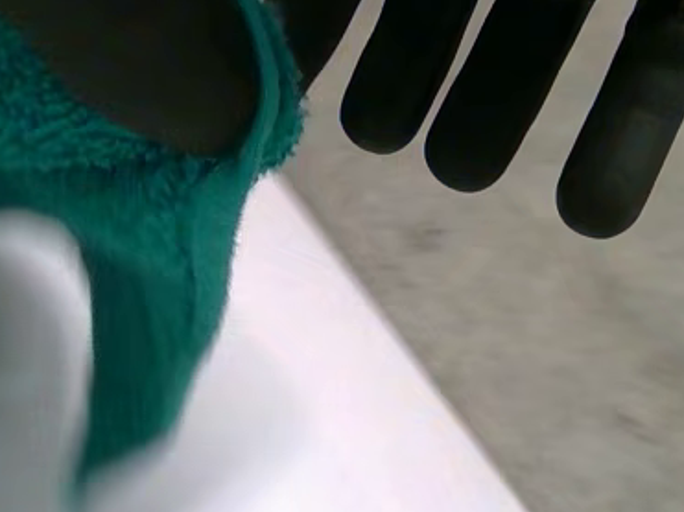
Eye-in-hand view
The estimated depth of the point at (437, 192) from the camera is 0.57m.
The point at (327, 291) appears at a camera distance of 0.55m.
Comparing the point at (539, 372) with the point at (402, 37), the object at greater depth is the point at (539, 372).
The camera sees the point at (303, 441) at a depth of 0.41m.
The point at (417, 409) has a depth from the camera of 0.54m.
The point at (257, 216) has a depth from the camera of 0.55m.
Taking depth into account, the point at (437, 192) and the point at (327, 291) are 0.12m apart.
